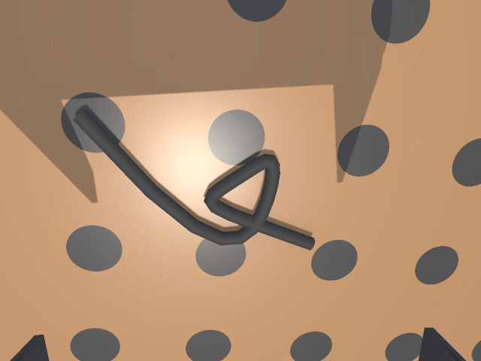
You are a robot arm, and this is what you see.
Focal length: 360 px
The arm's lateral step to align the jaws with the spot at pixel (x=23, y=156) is 0.088 m to the left.
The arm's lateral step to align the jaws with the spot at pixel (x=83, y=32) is 0.057 m to the left.
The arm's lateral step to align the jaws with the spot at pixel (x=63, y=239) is 0.079 m to the left.
